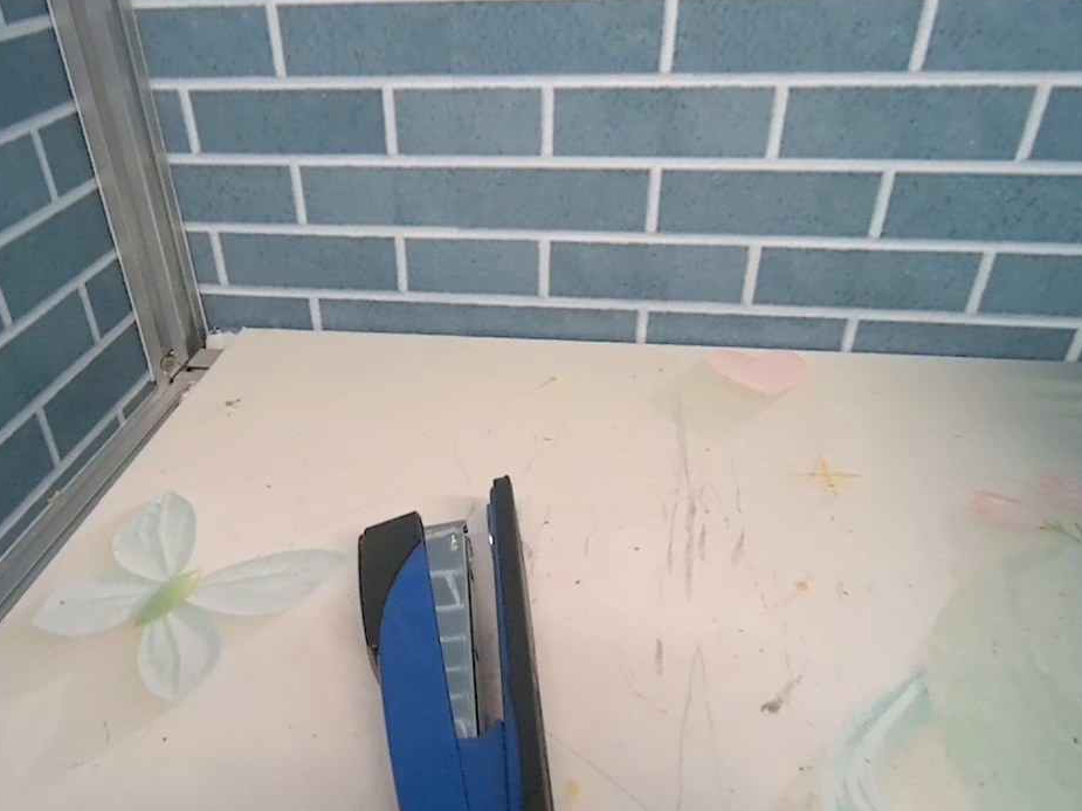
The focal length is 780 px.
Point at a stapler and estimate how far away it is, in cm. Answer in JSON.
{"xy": [439, 575], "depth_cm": 27.8}
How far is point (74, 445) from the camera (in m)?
0.47
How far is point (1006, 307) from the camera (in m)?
0.45
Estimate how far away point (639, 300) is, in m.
0.49
